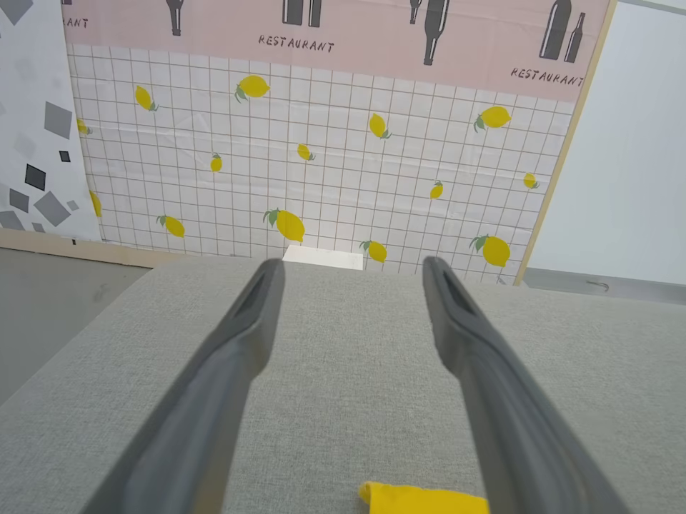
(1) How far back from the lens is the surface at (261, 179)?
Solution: 909 millimeters
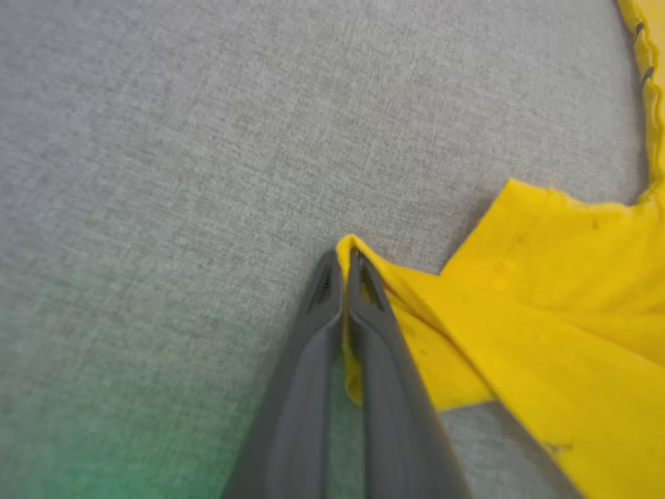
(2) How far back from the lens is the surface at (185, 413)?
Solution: 79 millimeters
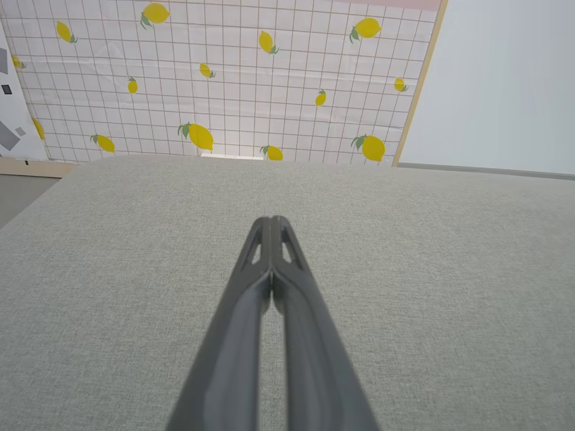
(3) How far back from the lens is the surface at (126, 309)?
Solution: 230 millimeters
